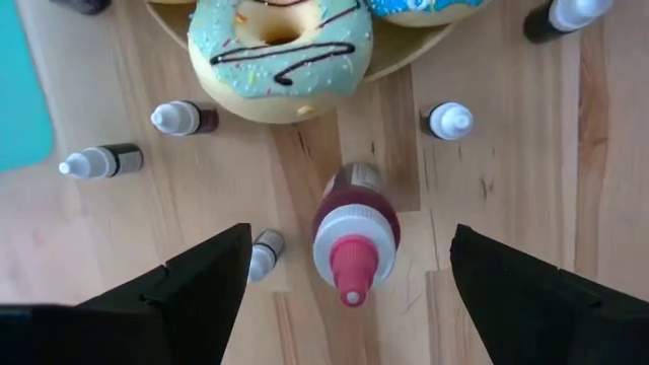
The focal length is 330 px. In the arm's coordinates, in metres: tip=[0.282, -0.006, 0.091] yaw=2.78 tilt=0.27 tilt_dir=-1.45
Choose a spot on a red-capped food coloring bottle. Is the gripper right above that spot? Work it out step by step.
Red-capped food coloring bottle: pixel (357, 229)
Where the gripper would land: (357, 242)
Offset right in the image ≈ 0.000 m
Offset up in the image ≈ 0.005 m
Image right, in the arm's axes = (cos(yaw), sin(yaw)) = (cos(2.78), sin(2.78)) = (-0.935, 0.354)
Image up, in the arm's axes = (-sin(yaw), cos(yaw)) = (-0.354, -0.935)
Move = offset right * image right + offset up * image up = 0.000 * (-0.935, 0.354) + 0.005 * (-0.354, -0.935) = (-0.002, -0.005) m
Goal = tip + move = (0.282, -0.006) + (-0.002, -0.005) = (0.280, -0.011) m
Distance to move = sqrt((-0.002)^2 + (-0.005)^2) = 0.005 m
Lined up (within 0.02 m)? 0.005 < 0.02, so yes
